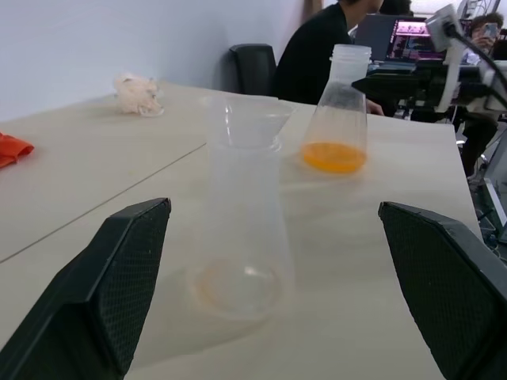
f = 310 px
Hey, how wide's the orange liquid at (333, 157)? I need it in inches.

Around 1.5 in

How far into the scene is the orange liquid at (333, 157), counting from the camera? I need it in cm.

Around 41.7 cm

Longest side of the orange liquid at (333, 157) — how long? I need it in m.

Around 0.086 m

